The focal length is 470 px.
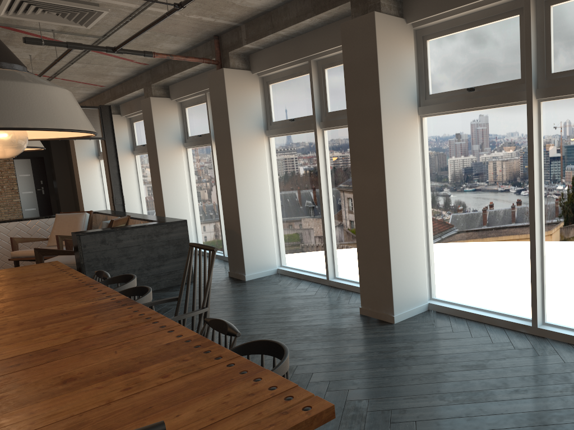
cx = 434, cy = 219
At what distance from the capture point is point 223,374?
153 centimetres

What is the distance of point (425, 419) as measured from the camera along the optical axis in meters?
2.62

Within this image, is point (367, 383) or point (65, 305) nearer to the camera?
point (65, 305)

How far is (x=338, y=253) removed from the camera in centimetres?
553

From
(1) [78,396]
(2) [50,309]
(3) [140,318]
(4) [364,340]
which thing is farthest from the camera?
(4) [364,340]

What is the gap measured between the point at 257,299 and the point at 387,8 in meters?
3.32

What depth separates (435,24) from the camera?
4.10 meters

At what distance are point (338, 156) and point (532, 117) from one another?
2.56 m

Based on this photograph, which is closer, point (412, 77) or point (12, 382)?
point (12, 382)

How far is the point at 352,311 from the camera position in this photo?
15.0 feet

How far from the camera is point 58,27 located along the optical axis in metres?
5.15

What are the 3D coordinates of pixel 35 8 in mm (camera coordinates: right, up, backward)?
(-3003, 1590, -3501)

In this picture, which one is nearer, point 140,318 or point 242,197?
point 140,318

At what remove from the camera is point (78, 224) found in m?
7.23

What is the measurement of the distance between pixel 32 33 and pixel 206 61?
1860 mm

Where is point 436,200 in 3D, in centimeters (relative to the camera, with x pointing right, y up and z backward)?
(1, 18, -438)

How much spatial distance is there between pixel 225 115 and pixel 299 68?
1155 mm

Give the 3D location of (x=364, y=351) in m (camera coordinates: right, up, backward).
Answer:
(-0.54, -1.02, -3.59)

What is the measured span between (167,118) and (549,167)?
22.7 ft

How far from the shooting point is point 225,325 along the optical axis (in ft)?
7.35

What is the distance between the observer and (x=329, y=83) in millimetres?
5250

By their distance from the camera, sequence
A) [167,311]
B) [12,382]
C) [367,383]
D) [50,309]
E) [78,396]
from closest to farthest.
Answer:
[78,396], [12,382], [50,309], [367,383], [167,311]

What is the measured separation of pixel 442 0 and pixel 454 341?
2.77 m
